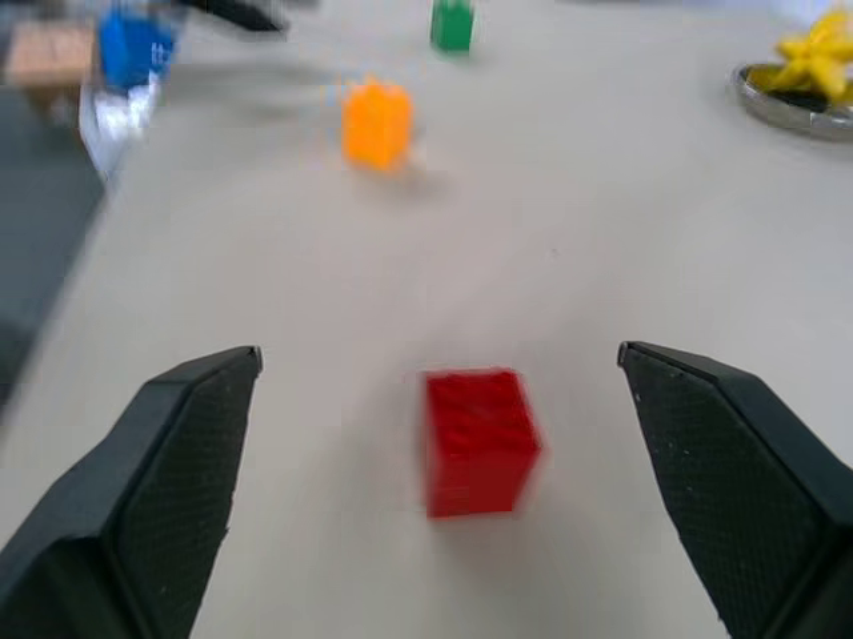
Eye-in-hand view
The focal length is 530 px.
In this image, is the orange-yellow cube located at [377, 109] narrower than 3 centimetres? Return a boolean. false
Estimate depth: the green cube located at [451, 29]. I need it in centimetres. 50.3
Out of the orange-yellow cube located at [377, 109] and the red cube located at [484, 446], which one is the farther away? orange-yellow cube
